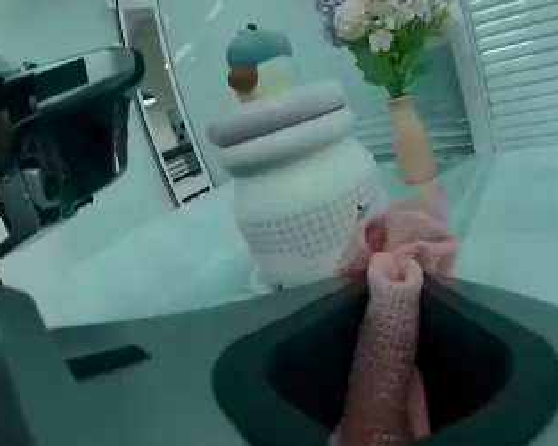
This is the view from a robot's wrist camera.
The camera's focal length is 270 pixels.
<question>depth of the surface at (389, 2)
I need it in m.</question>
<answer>0.205 metres</answer>
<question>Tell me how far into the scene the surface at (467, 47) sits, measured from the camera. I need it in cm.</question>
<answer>26.7 centimetres</answer>
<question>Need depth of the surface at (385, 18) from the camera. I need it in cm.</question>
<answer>21.3 centimetres</answer>
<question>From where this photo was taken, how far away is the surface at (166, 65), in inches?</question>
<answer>42.5 inches</answer>
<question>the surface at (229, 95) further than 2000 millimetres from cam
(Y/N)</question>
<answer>N</answer>
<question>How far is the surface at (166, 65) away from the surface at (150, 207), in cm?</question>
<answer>116.5 centimetres</answer>
